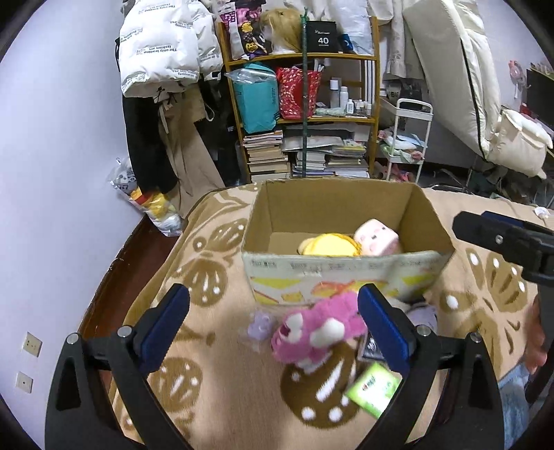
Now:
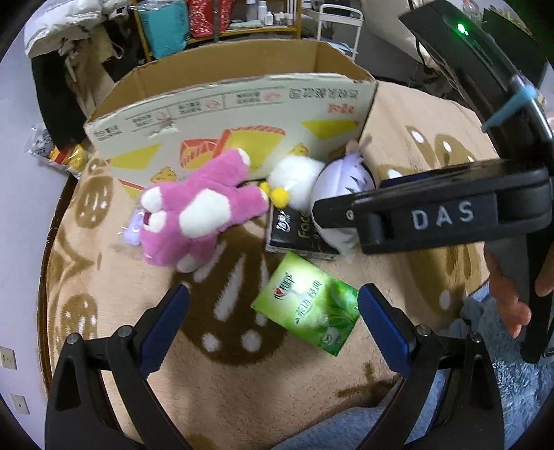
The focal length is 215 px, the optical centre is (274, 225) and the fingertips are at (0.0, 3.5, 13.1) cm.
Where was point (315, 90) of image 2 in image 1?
[416, 261]
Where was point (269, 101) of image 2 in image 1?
[387, 268]
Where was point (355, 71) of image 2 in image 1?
[441, 239]
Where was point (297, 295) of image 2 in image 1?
[375, 389]
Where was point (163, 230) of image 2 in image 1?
[297, 342]
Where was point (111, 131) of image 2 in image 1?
[268, 264]
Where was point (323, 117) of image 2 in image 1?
[415, 274]
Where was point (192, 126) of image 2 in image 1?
[332, 275]
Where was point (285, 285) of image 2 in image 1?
[370, 383]
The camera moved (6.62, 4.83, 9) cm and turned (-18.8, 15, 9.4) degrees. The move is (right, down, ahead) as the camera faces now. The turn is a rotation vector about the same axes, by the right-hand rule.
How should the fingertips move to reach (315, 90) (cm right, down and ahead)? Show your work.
Same point in image 1: (416, 261)
Lens distortion: too large to triangulate
Depth ≈ 13.1 cm
Right of the camera ≈ 3.0 cm
Down from the camera ≈ -9.9 cm
From the fingertips = (right, down, depth) − fingertips = (3.0, -9.9, 13.1) − (0.0, 3.5, 13.1) = (3.0, -13.4, 0.0) cm
Between the fingers? no
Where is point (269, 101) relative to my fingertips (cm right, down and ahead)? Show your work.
Same point in image 1: (387, 268)
Lens distortion: too large to triangulate
Depth ≈ 13.6 cm
Right of the camera ≈ -0.3 cm
Down from the camera ≈ -9.0 cm
From the fingertips = (right, down, depth) − fingertips = (-0.3, -9.0, 13.6) − (0.0, 3.5, 13.1) = (-0.3, -12.5, 0.5) cm
Between the fingers? no
